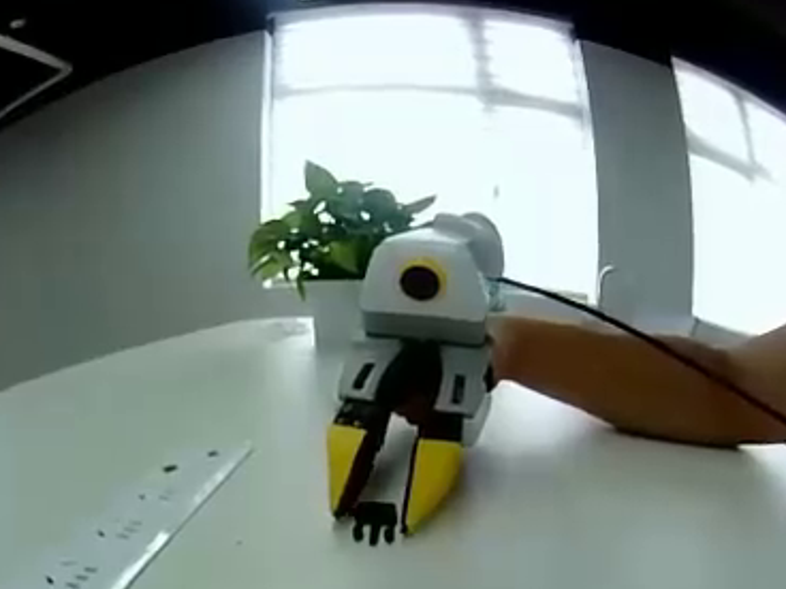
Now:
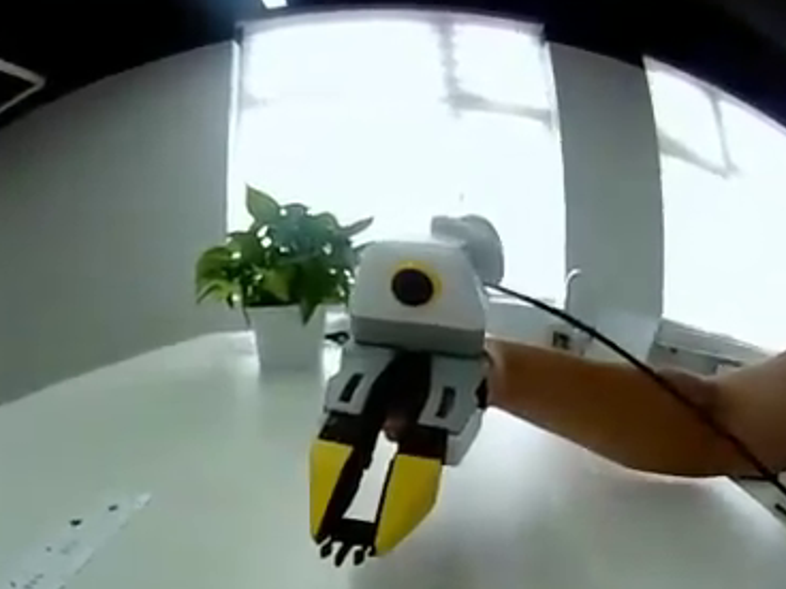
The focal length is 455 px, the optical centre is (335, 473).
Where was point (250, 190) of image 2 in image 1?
[310, 165]
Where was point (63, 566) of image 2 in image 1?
[163, 511]
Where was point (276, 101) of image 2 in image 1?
[311, 91]
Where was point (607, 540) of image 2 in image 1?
[723, 491]
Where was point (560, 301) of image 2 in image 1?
[593, 298]
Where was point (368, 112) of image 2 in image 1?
[402, 104]
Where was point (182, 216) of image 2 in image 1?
[217, 203]
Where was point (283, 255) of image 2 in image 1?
[346, 228]
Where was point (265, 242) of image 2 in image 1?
[323, 217]
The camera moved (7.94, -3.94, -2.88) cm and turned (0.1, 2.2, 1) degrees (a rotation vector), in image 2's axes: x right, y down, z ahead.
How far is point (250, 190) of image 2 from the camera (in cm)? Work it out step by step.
Match in image 1: (310, 165)
Lens distortion: too large to triangulate
Depth by eye: about 78.2 cm
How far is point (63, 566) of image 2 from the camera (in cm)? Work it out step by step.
Match in image 1: (163, 511)
Lens distortion: too large to triangulate
Depth by eye: about 25.9 cm
